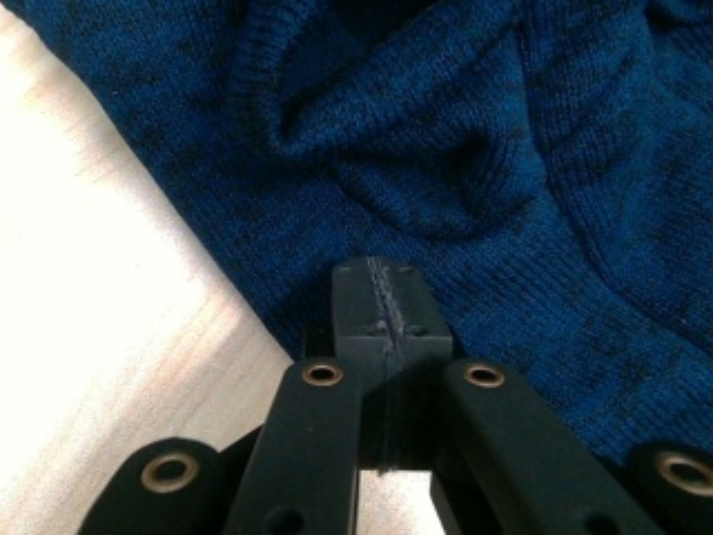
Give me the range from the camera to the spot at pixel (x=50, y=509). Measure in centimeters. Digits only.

9.5

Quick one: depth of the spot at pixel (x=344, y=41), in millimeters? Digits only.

107

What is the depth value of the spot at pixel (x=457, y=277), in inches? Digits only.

4.0

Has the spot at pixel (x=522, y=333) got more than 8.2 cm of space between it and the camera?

Yep

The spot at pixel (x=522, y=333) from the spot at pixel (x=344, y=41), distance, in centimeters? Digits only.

7.4

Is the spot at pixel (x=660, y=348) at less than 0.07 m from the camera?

Nope

